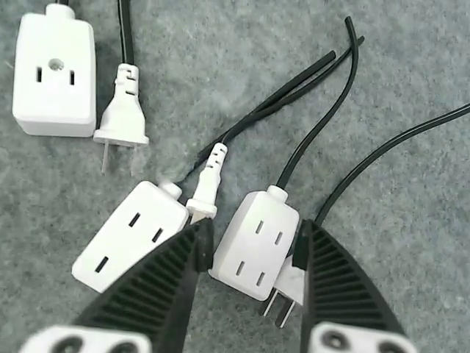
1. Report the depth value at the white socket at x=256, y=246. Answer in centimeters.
Looks like 15.8 centimeters.
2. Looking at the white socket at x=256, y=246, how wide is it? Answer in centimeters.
Something like 3.2 centimeters.
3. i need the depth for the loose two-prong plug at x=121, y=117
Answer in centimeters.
Roughly 14.7 centimeters from the viewpoint.
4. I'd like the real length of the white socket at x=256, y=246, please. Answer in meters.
I'd guess 0.055 meters.
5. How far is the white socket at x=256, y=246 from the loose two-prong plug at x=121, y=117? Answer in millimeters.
My estimate is 86 millimeters.
